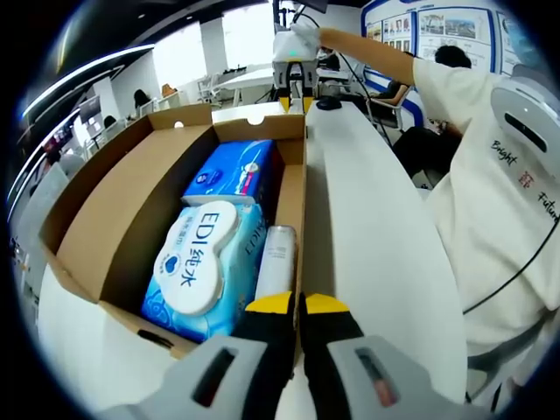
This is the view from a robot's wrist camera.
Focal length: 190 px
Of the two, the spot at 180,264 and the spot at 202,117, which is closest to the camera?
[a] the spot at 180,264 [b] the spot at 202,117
[a]
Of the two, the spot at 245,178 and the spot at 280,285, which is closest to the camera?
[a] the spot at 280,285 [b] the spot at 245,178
[a]
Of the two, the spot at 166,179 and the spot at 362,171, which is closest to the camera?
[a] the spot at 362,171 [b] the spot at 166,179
[b]
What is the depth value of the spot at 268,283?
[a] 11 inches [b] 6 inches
[b]
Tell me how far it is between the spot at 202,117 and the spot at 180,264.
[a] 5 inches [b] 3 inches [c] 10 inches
[c]
